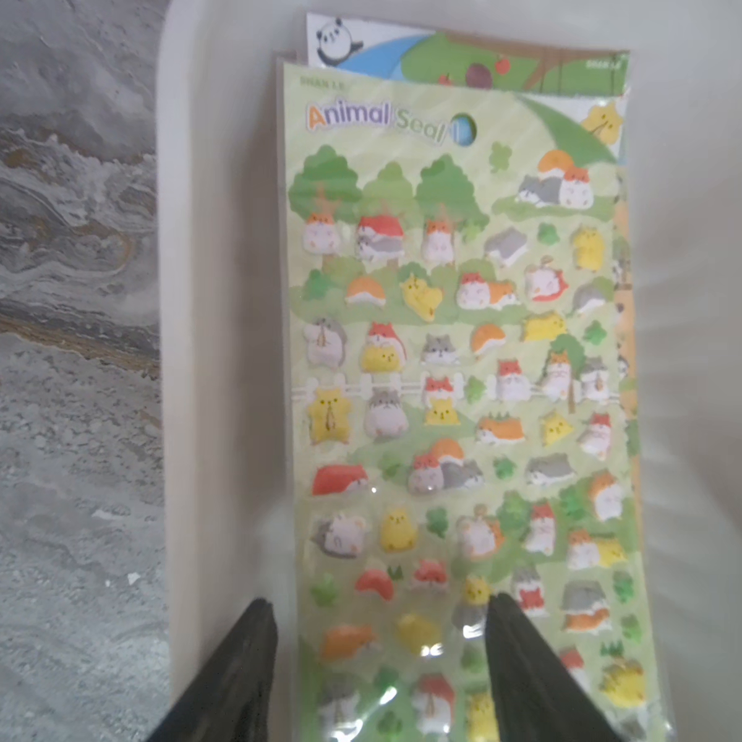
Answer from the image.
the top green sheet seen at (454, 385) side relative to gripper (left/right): Right.
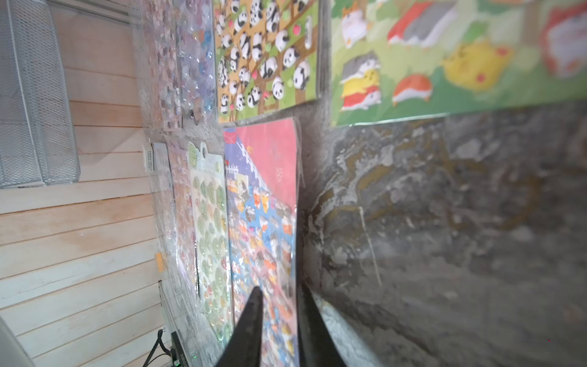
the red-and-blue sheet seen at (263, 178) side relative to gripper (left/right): Left.
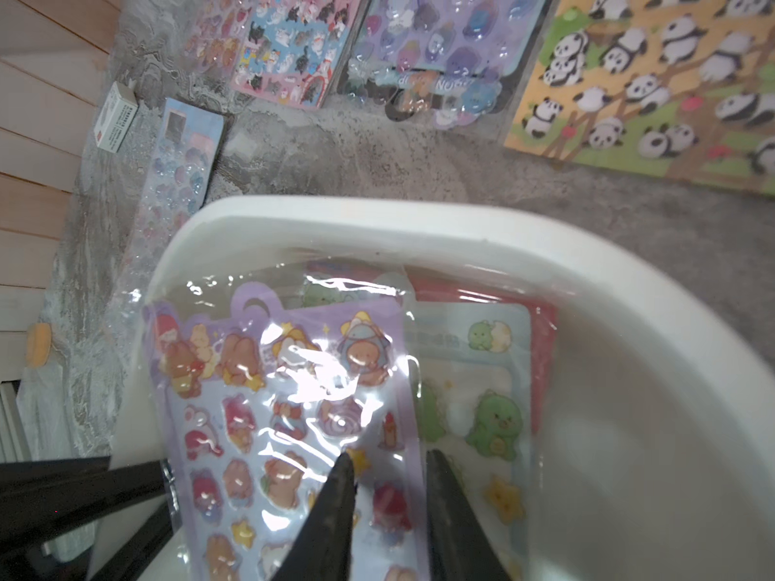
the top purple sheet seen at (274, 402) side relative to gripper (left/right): Left.
